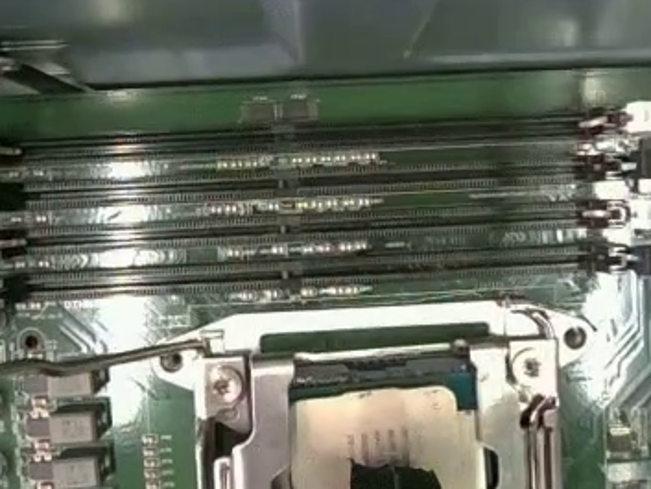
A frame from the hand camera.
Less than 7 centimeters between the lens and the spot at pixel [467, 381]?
no
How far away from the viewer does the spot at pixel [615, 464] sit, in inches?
Approximately 6.9 inches.
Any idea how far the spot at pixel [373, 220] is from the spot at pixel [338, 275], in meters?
Somewhere around 0.015 meters.
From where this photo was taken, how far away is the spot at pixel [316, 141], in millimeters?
It's roughly 168 millimeters from the lens.
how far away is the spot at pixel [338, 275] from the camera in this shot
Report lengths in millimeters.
Estimated at 170 millimeters.
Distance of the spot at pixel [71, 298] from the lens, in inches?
The spot at pixel [71, 298] sits about 6.7 inches away.
